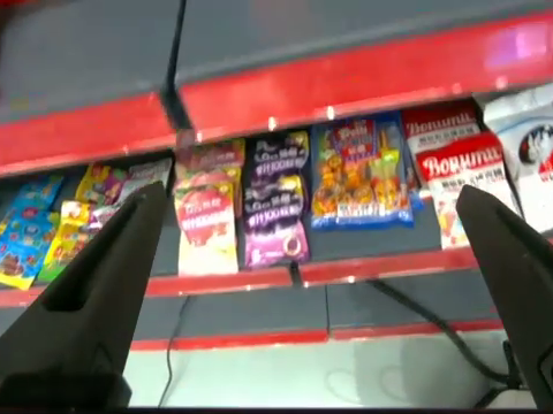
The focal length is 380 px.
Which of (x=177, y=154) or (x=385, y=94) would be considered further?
(x=177, y=154)

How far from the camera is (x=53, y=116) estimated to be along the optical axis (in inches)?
11.62

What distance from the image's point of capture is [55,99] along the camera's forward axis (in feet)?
0.97

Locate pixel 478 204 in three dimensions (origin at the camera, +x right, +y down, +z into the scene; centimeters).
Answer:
(6.0, -0.1, 11.1)

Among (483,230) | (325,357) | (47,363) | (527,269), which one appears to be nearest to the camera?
(47,363)

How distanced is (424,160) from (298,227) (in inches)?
9.09

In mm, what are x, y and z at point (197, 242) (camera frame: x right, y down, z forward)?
(-139, 64, 677)

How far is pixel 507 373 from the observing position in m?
0.90

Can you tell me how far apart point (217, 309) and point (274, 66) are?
34.91 inches

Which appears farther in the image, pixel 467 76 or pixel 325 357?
pixel 325 357

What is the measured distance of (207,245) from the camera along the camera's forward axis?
0.67 metres

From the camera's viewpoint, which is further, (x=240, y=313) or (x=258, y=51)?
(x=240, y=313)

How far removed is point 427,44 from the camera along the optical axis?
0.760 ft

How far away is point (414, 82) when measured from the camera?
245 millimetres

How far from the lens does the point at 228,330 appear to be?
1.01m

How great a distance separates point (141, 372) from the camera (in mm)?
1114

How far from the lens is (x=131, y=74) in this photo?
11.20 inches

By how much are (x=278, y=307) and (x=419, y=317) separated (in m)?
0.36

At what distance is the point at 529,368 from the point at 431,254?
1.722ft

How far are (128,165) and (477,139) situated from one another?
68.0 cm

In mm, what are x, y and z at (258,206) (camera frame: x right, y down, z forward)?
(-31, 0, 679)

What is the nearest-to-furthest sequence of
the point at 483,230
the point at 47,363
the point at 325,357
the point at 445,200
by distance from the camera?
the point at 47,363 → the point at 483,230 → the point at 445,200 → the point at 325,357

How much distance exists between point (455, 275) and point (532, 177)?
434 millimetres
